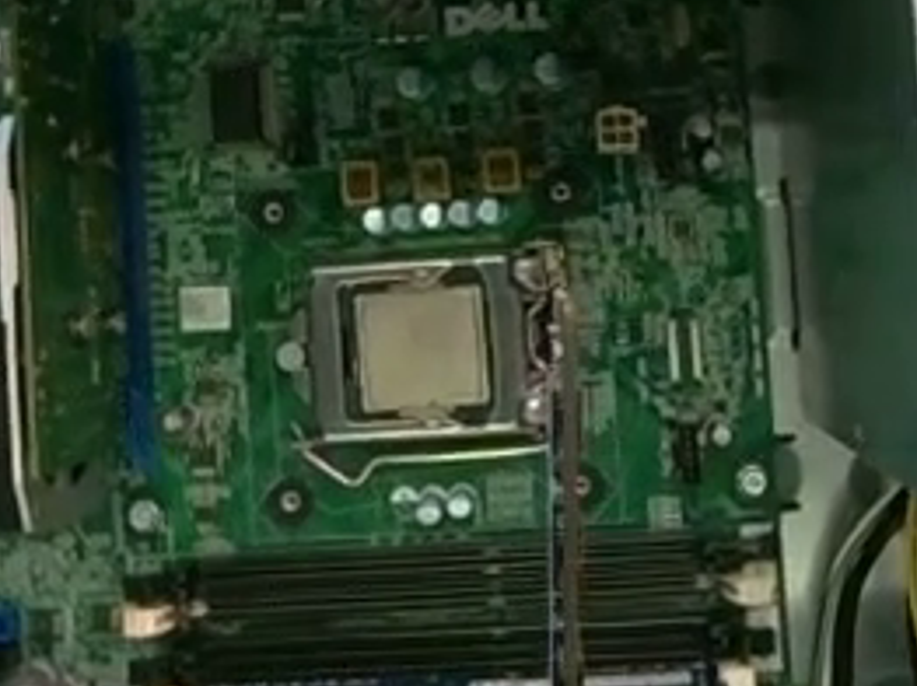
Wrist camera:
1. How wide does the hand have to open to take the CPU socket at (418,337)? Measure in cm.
Approximately 5.4 cm
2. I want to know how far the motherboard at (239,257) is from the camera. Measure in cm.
Approximately 36.2 cm
